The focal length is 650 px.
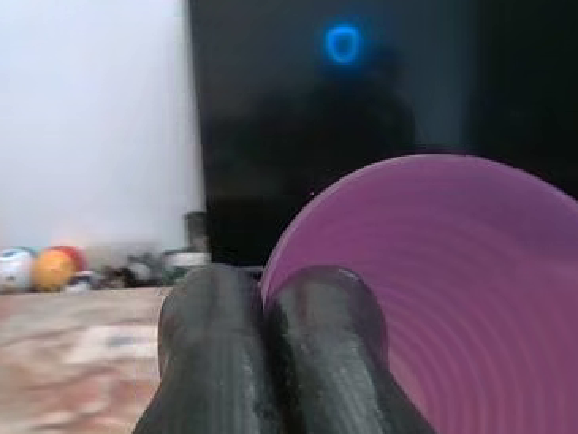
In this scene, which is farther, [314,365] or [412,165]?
[412,165]

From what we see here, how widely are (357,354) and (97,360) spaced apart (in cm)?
58.6

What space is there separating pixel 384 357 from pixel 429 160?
5.1 centimetres

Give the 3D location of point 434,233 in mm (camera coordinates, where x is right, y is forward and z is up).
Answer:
(29, 132, -4)

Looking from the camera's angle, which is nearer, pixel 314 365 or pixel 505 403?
pixel 314 365

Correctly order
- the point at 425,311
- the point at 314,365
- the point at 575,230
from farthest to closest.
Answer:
1. the point at 425,311
2. the point at 575,230
3. the point at 314,365

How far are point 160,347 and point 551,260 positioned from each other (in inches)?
3.08

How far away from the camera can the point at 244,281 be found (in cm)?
9.9

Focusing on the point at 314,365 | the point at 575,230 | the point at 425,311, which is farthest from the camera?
the point at 425,311

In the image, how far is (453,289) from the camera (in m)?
0.138

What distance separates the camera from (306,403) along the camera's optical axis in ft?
0.224

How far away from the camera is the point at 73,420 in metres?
0.489

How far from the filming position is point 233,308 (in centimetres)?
8.7

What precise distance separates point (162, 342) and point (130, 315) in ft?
2.223

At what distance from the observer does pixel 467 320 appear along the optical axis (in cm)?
13.9

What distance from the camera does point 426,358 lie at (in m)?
0.144

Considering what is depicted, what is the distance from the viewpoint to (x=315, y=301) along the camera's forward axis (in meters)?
0.088

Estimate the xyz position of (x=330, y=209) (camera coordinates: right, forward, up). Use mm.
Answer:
(7, 121, 1)

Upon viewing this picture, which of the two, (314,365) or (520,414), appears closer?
(314,365)

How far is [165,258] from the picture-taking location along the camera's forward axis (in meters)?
1.363

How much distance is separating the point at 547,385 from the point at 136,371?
50.7 centimetres

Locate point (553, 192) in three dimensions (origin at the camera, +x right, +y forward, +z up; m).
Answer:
(0.046, 0.118, 0.004)

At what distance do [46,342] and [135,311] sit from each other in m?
0.126
